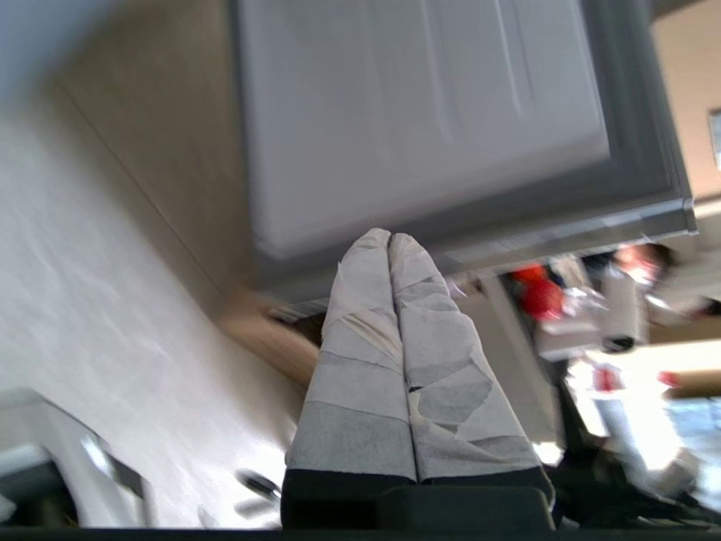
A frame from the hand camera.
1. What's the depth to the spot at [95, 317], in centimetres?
115.6 centimetres
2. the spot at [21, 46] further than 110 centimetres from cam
no
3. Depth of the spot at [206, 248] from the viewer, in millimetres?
1473 millimetres
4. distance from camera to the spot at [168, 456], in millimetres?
1205 millimetres
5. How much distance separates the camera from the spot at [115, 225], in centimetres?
124.9 centimetres
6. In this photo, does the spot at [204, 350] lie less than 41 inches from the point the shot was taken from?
no
